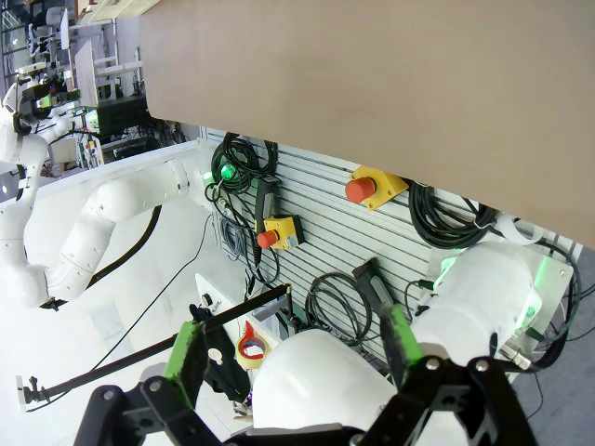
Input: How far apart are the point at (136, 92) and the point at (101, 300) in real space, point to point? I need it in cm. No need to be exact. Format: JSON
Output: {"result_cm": 259}
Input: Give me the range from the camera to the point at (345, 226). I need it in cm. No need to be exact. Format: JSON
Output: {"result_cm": 71}
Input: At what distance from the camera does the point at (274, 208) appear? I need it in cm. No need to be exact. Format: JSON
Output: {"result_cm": 86}
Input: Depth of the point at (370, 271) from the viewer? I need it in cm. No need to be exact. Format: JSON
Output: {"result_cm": 66}
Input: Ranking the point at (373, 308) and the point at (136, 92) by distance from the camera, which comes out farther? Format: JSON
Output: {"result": "point at (136, 92)"}
